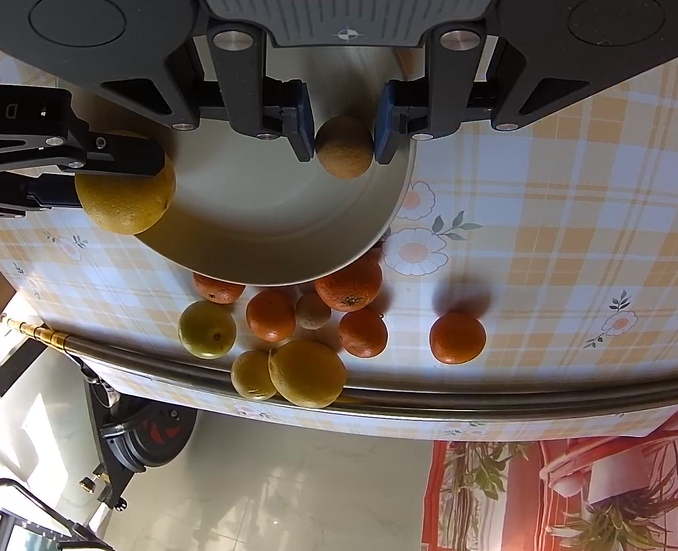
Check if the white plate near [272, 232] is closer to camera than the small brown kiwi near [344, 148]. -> No
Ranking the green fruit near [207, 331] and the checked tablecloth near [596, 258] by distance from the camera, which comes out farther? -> The green fruit
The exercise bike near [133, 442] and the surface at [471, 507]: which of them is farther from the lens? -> The exercise bike near [133, 442]
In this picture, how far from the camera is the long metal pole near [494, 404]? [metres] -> 0.321 metres
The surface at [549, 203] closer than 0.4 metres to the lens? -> Yes
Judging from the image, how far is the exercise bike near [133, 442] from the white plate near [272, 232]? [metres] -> 1.219 metres
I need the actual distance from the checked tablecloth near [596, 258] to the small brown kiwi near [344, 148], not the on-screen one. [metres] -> 0.170 metres
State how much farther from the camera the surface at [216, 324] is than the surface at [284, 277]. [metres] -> 0.067 metres
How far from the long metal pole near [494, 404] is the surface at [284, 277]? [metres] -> 0.233 metres
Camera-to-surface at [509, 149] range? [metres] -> 0.164 metres
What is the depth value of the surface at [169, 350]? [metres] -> 0.401 metres
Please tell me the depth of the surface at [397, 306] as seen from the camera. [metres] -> 0.265 metres
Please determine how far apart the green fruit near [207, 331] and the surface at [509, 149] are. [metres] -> 0.241 metres
